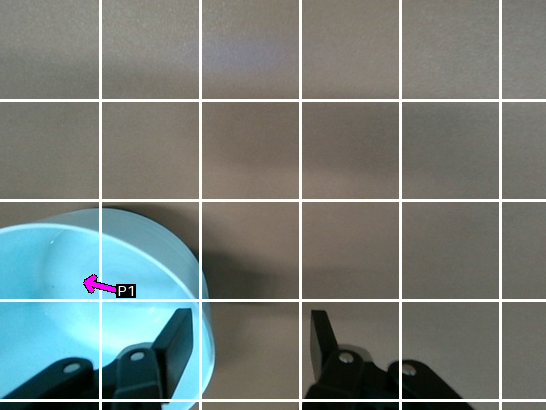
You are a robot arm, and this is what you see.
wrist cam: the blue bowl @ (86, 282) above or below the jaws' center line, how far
1.6cm up
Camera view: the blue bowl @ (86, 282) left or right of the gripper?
left
